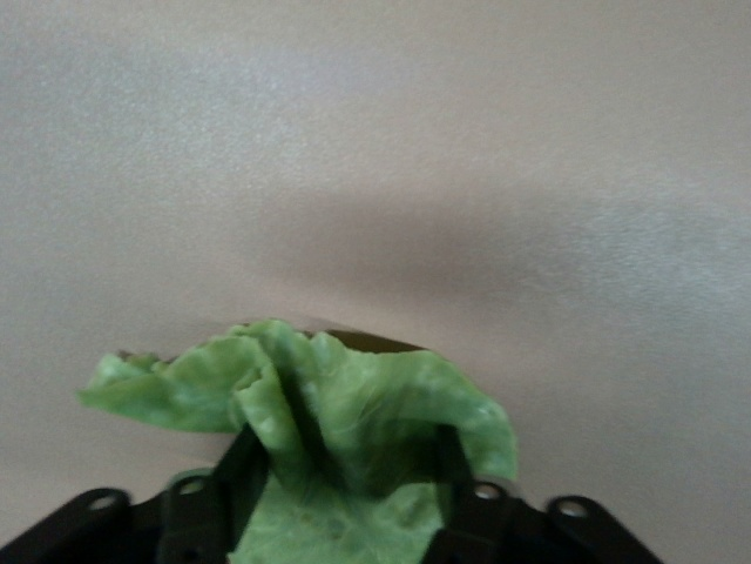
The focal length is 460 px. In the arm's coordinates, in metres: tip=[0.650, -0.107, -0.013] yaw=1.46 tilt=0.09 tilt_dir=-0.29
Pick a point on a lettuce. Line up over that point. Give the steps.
Lettuce: pixel (335, 441)
Where the gripper would land: (350, 459)
Offset right in the picture ~ -0.001 m
Offset up in the picture ~ 0.023 m
Picture right, in the arm's axes = (cos(yaw), sin(yaw)) = (cos(1.46), sin(1.46)) = (0.111, 0.994)
Picture up, in the arm's axes = (-sin(yaw), cos(yaw)) = (-0.994, 0.111)
Move = offset right * picture right + offset up * picture up = -0.001 * (0.111, 0.994) + 0.023 * (-0.994, 0.111) = (-0.023, 0.002) m
New position = tip + move = (0.650, -0.107) + (-0.023, 0.002) = (0.627, -0.105) m
Distance to move = sqrt((-0.023)**2 + 0.002**2) = 0.023 m
Already lined up (within 0.02 m)? 0.023 >= 0.02, so no
